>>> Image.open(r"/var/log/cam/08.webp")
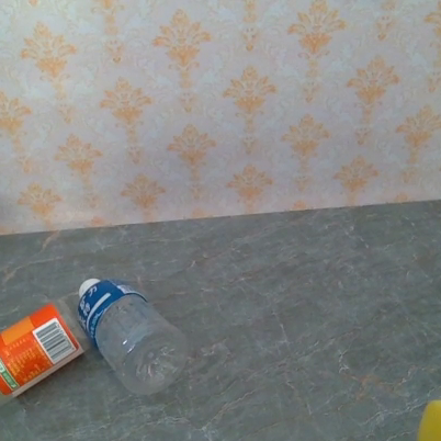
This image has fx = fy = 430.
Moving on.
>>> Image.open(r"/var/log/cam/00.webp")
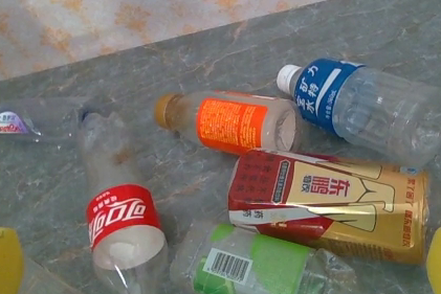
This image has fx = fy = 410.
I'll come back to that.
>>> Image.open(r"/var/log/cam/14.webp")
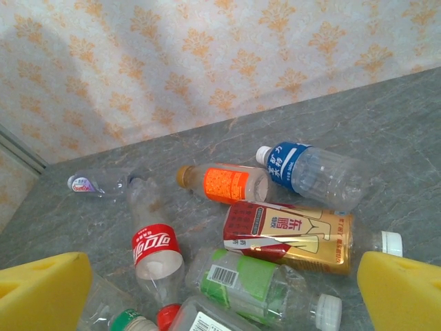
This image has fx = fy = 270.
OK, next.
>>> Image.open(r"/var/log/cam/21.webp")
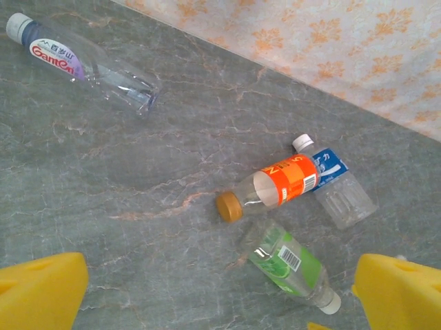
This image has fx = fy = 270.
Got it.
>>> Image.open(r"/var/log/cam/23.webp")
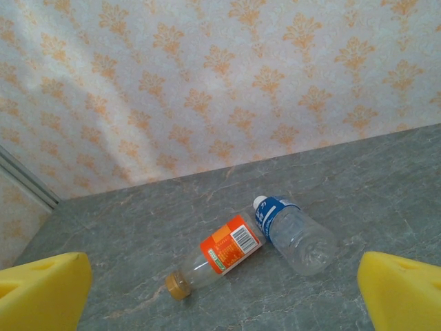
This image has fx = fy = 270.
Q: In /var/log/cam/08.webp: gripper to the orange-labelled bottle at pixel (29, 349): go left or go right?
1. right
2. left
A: 2
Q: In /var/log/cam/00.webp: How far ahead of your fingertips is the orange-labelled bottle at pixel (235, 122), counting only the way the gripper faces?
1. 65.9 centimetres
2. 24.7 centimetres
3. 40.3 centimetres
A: 2
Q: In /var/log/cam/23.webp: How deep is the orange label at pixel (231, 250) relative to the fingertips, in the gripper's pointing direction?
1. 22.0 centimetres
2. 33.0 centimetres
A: 1
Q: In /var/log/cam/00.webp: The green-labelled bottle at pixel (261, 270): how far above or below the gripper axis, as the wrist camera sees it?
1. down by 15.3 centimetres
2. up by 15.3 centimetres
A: 1
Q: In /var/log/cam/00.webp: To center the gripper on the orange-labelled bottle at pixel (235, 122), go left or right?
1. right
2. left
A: 1
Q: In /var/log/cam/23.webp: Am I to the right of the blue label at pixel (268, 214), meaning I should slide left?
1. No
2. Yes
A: 1
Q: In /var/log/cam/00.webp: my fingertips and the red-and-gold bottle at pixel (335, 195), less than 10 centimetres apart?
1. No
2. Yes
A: 1
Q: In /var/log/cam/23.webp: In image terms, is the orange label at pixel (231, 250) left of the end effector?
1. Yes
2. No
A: 2
